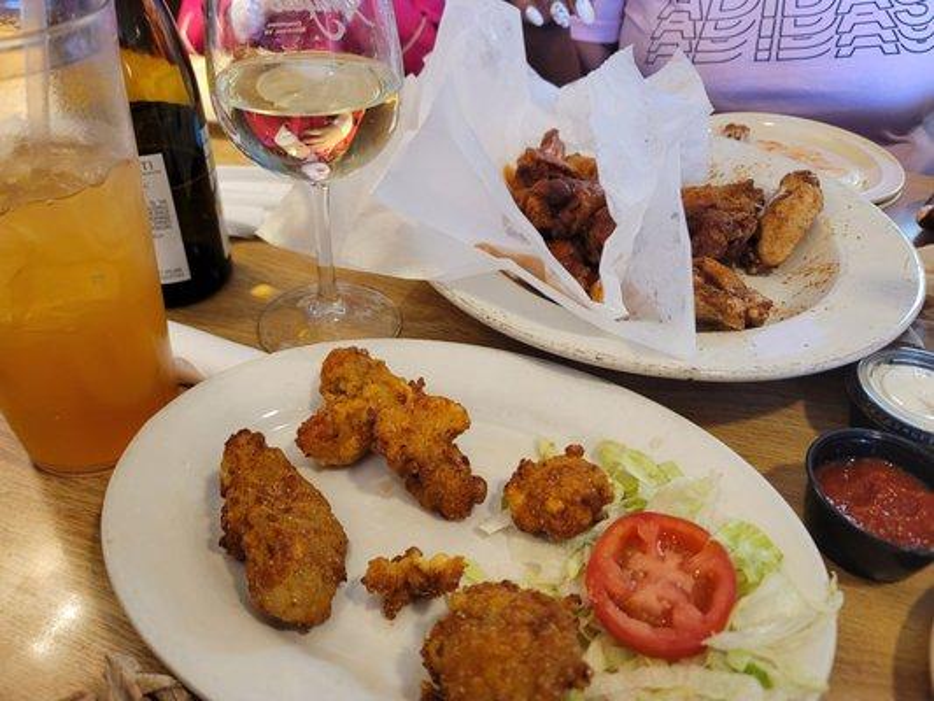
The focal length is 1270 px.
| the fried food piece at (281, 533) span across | 4.2 cm |
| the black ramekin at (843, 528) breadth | 6.1 cm |
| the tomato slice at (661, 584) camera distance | 46.8 cm |
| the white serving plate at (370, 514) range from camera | 52.2 cm |
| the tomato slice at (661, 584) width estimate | 5.6 cm |
